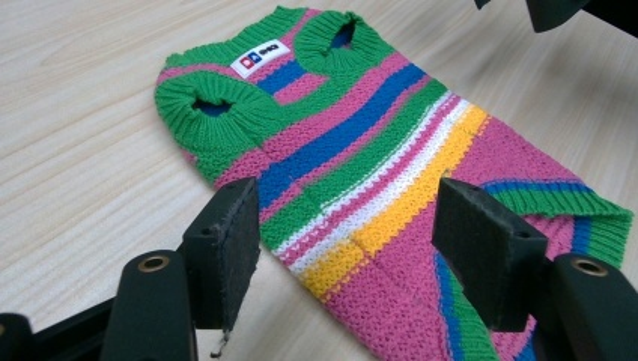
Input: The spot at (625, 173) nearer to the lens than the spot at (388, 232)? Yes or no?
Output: No
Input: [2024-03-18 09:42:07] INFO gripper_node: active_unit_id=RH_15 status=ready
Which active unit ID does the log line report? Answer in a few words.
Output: RH_15
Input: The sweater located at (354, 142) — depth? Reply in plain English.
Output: 7.4 inches or so.
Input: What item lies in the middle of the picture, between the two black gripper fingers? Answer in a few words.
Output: A striped knit pet sweater
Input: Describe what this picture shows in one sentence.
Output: A colourful striped knitted garment lies flat on a light wood-grain surface, with the black fingers of a gripper reaching in over it.
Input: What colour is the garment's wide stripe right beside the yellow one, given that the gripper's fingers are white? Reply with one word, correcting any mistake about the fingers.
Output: Black
